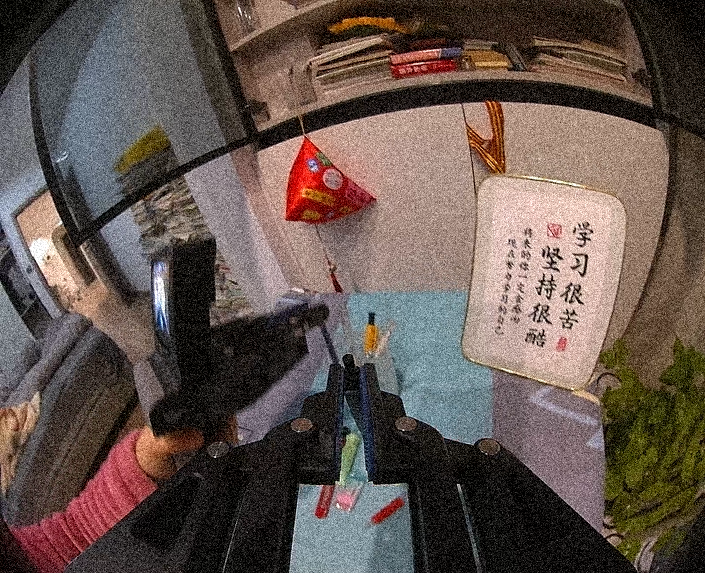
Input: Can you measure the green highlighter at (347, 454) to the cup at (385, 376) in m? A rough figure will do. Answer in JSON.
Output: {"result_m": 0.10}
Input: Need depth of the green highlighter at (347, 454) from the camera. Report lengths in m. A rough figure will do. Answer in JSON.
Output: {"result_m": 0.28}
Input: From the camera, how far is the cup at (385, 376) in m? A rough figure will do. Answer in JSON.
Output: {"result_m": 0.29}
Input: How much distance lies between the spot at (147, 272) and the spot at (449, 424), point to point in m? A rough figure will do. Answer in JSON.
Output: {"result_m": 2.88}
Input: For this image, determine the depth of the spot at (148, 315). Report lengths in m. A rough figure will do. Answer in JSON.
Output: {"result_m": 2.03}
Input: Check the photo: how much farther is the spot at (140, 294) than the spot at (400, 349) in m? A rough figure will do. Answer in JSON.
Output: {"result_m": 2.16}
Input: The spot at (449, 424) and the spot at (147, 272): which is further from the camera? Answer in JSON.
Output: {"result": "spot at (147, 272)"}
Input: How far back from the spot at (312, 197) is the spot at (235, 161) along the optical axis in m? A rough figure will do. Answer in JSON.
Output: {"result_m": 0.08}
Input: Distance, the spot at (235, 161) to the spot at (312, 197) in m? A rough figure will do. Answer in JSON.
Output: {"result_m": 0.28}
